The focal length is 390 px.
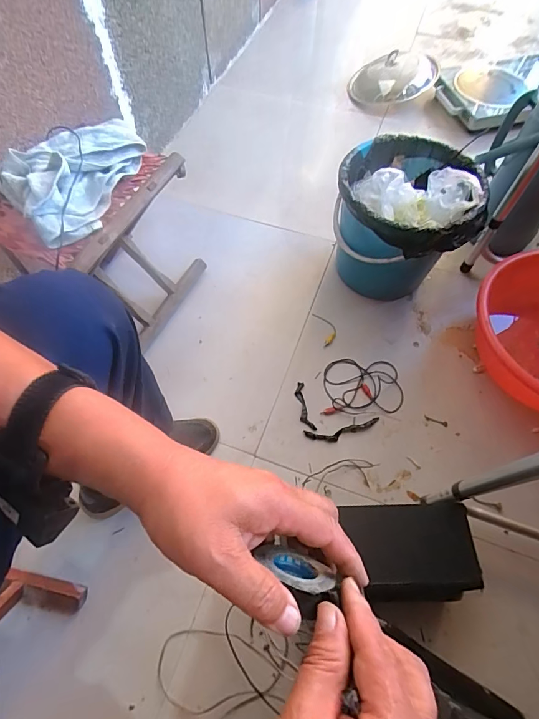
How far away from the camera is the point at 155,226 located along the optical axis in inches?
41.72

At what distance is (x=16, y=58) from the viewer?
0.69m

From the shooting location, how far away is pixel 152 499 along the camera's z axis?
221 millimetres

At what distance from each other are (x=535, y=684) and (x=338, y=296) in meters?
0.75

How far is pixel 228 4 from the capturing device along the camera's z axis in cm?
115.3

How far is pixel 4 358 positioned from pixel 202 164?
3.751ft

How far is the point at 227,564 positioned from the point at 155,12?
1.20 metres

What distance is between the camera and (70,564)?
2.175ft

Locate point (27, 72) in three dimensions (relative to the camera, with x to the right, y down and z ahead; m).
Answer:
(-0.447, -0.528, 0.714)

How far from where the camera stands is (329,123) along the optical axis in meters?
1.25

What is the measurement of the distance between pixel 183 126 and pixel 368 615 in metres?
1.35

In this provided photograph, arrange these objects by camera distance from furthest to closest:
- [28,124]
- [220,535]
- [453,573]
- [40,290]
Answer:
[28,124] → [453,573] → [40,290] → [220,535]

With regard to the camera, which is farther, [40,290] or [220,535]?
[40,290]

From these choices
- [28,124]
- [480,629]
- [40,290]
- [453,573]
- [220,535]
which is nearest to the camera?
[220,535]

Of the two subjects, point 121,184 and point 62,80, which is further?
point 62,80

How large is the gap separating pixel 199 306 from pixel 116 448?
2.317 feet

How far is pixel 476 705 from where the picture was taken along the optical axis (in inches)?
19.55

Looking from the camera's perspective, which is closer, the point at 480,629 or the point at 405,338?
the point at 480,629

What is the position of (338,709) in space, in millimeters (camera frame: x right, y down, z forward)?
(34, 171, 191)

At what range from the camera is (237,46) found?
127.1cm

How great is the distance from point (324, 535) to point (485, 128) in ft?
4.10

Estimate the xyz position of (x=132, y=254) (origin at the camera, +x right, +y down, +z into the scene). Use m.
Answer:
(-0.297, -0.228, 0.841)

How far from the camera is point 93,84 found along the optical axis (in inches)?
33.86
